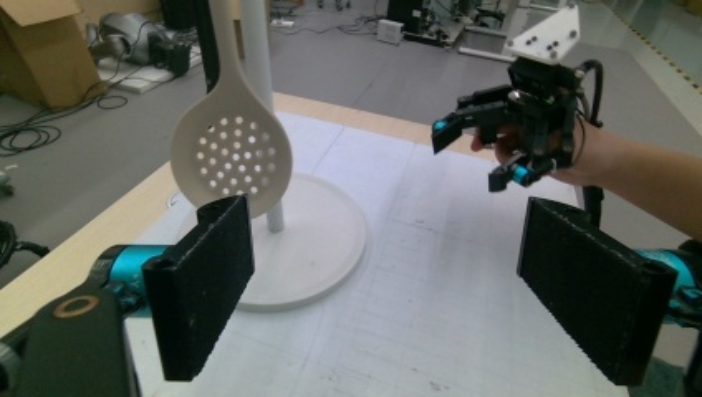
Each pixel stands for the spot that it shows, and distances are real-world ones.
Prompt: How distant is pixel (134, 95) from pixel (255, 76)? Roughly is fine.
Response: About 2.04 m

Prompt: how far past pixel (668, 113) is pixel (381, 42), depth-wise
Roughly is fine.
Response: About 0.58 m

Prompt: Give me the range from the camera to pixel (134, 95). Roughly is fine.
Response: About 1.94 m

Prompt: Say the depth of pixel (156, 373). Roughly is fine.
Response: About 0.29 m

Prompt: distance camera pixel (255, 76)
Roughly is fine.
Response: About 0.29 m

Prompt: How far apart are pixel (156, 373) and pixel (252, 341) in real space, point to point? Roughly is fine.
Response: About 0.08 m

